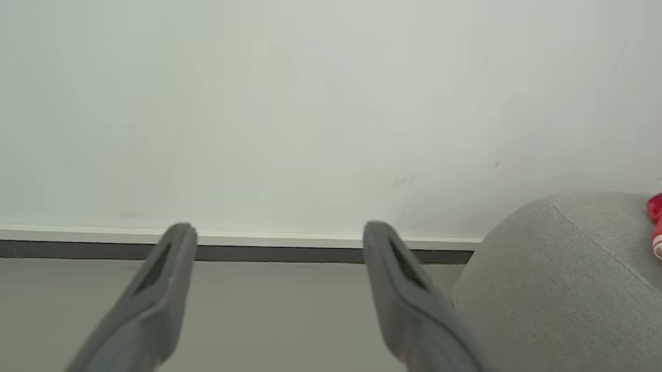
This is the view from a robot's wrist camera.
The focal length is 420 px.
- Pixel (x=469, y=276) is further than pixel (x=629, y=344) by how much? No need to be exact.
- 216 mm
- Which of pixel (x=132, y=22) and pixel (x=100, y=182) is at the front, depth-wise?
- pixel (x=132, y=22)
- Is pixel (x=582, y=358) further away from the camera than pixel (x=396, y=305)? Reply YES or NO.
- YES
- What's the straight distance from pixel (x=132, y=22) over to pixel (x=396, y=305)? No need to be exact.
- 583 mm
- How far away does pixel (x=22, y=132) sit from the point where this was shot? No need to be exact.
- 557 mm
